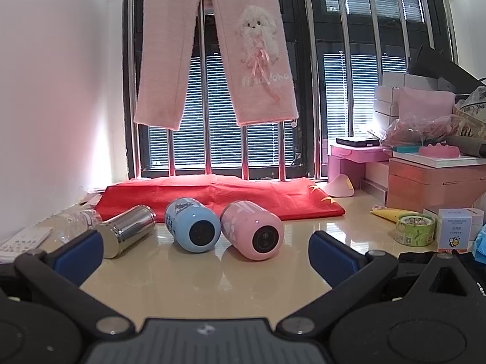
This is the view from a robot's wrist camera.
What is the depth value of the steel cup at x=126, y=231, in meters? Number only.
0.528
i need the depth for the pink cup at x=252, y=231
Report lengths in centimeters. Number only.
48.0
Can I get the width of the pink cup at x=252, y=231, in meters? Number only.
0.082
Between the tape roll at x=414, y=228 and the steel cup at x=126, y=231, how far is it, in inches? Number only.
20.2
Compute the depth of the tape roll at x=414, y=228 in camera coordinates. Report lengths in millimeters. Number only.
468
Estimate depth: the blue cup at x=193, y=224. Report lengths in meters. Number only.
0.525
